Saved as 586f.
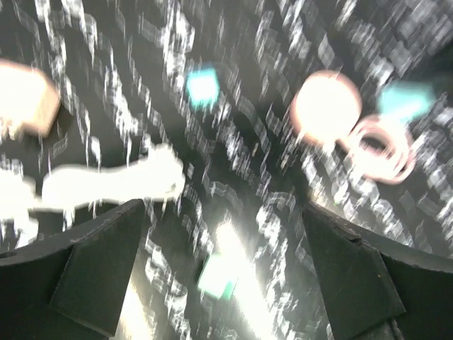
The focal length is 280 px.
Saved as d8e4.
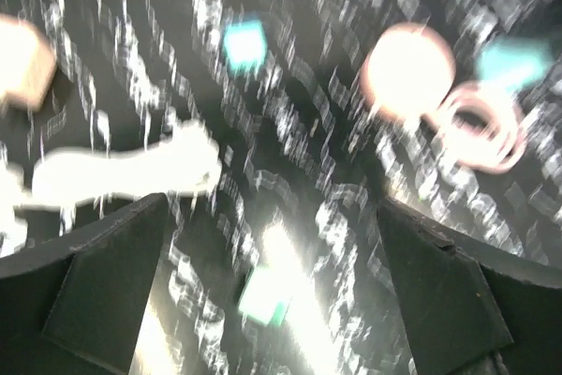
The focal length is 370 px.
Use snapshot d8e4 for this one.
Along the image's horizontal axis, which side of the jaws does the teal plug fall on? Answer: right
